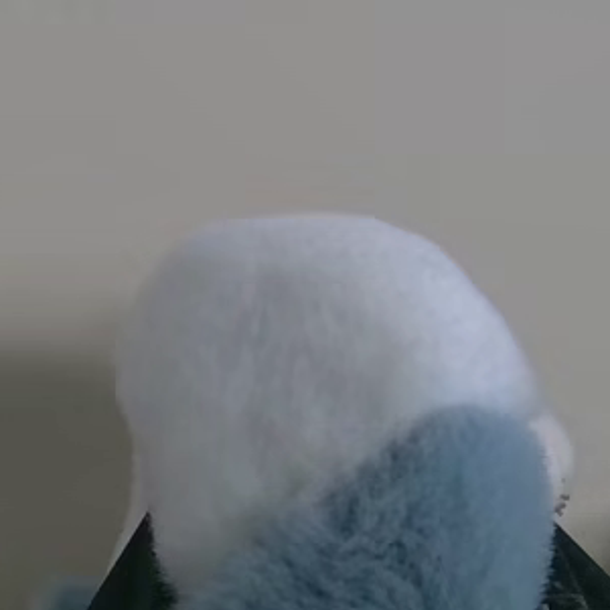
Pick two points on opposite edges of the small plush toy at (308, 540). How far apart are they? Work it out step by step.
Real span ≈ 3.4 cm
Edges: (156, 555), (551, 517)
Apparent span = √((551 - 156)² + (555 - 517)²) = 397 px
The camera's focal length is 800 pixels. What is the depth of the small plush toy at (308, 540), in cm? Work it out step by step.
Depth = focal length · real span / apparent span = 800 · 3.4 / 397 = 6.9 cm
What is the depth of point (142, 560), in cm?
7.4
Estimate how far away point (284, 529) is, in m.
0.064
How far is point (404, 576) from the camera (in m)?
0.061
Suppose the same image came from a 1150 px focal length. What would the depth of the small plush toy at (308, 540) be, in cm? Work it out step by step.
Depth = focal length · real span / apparent span = 1150 · 3.4 / 397 = 9.8 cm
